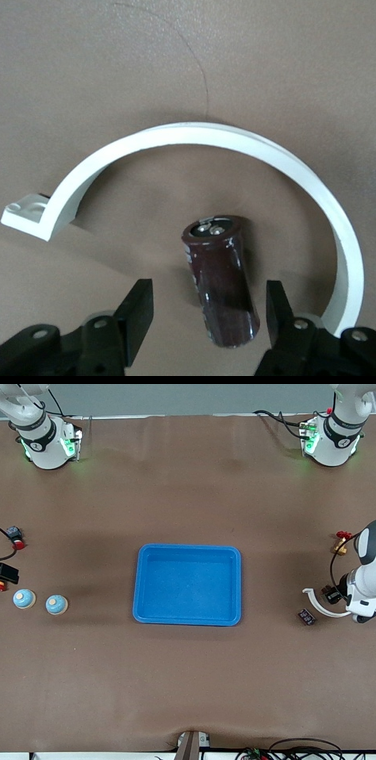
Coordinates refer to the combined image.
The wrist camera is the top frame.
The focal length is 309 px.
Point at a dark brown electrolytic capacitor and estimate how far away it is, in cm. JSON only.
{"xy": [222, 282], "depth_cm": 14.5}
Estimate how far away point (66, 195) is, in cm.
14.2
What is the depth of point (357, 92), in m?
0.140
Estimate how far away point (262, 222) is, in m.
0.163
